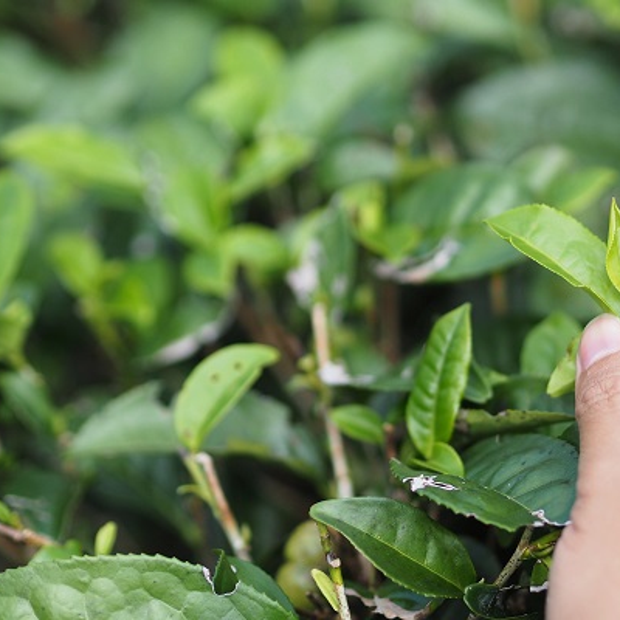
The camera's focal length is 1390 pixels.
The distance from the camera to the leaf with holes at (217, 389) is 56.9 centimeters.
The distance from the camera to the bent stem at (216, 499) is 56.0 centimeters.
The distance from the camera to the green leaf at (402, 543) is 49.9 centimeters.
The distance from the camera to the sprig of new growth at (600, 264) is 50.5 centimeters.
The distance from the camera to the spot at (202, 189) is 69.5 centimeters.
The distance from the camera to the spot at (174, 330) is 69.0 centimeters.
